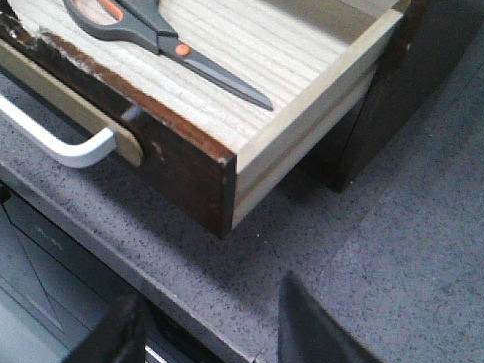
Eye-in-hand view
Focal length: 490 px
(1) Moving the scissors at (140, 25) the greatest distance sideways to touch a side border, which border, right or left, would it touch?
A) left
B) right
Solution: B
(2) If the photo were rotated 90 degrees clockwise, which would be further left: the white handle at (82, 155) or the scissors at (140, 25)?
A) the white handle
B) the scissors
Solution: A
(3) To reach the scissors at (140, 25) from the image centre, should the gripper move away from or towards the image's left edge?
A) away from
B) towards
Solution: B
(4) If y counts upward from the bottom of the image, does max(y of the white handle at (82, 155), y of the scissors at (140, 25)) equal the y of the white handle at (82, 155)?
A) no
B) yes
Solution: A
